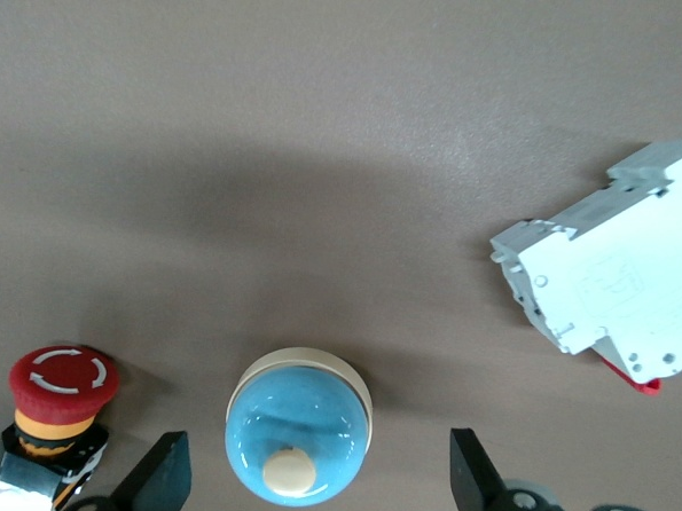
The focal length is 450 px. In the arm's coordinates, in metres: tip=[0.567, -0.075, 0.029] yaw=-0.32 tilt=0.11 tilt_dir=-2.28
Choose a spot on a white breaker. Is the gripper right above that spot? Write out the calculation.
White breaker: at (610, 277)
Spot straight below the gripper: (319, 437)
Offset right in the image ≈ 0.099 m
Offset up in the image ≈ 0.061 m
Image right, in the arm's axes = (cos(yaw), sin(yaw)) = (cos(-0.32), sin(-0.32)) = (0.949, -0.315)
Image up, in the arm's axes = (-sin(yaw), cos(yaw)) = (0.315, 0.949)
Move = offset right * image right + offset up * image up = 0.099 * (0.949, -0.315) + 0.061 * (0.315, 0.949) = (0.113, 0.027) m
Goal = tip + move = (0.567, -0.075) + (0.113, 0.027) = (0.680, -0.048) m
Length of the move = sqrt(0.113^2 + 0.027^2) = 0.116 m
Lined up (within 0.02 m)? 0.116 >= 0.02, so no
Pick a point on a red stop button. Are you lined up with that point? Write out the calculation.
Red stop button: at (62, 384)
Spot straight below the gripper: (319, 437)
Offset right in the image ≈ -0.101 m
Offset up in the image ≈ 0.016 m
Image right, in the arm's axes = (cos(yaw), sin(yaw)) = (cos(-0.32), sin(-0.32)) = (0.949, -0.315)
Image up, in the arm's axes = (-sin(yaw), cos(yaw)) = (0.315, 0.949)
Move = offset right * image right + offset up * image up = -0.101 * (0.949, -0.315) + 0.016 * (0.315, 0.949) = (-0.091, 0.047) m
Goal = tip + move = (0.567, -0.075) + (-0.091, 0.047) = (0.476, -0.028) m
Length of the move = sqrt((-0.091)^2 + 0.047^2) = 0.102 m
Lined up (within 0.02 m)? 0.102 >= 0.02, so no
